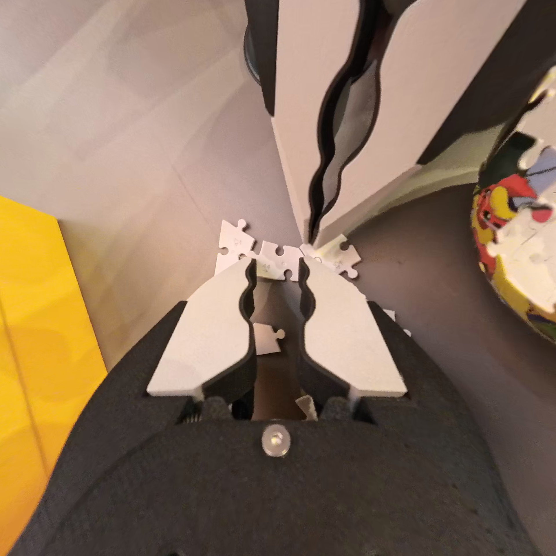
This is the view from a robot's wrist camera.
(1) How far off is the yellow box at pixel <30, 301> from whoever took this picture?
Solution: Estimated at 5.3 inches.
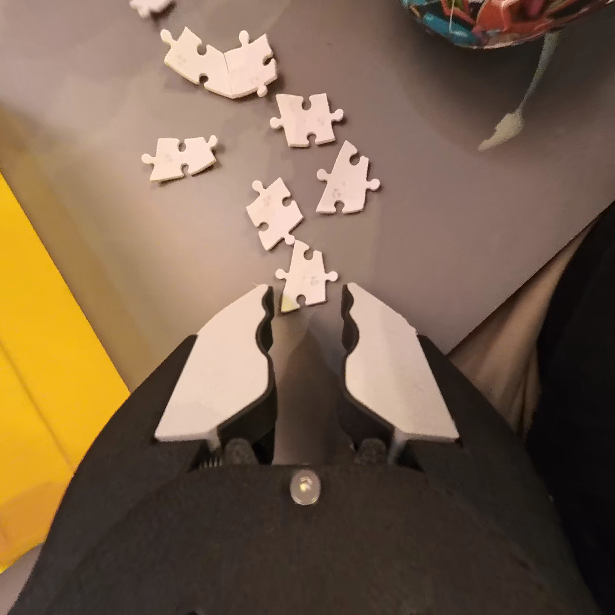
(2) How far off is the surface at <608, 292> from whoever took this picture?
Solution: Estimated at 4.8 inches.
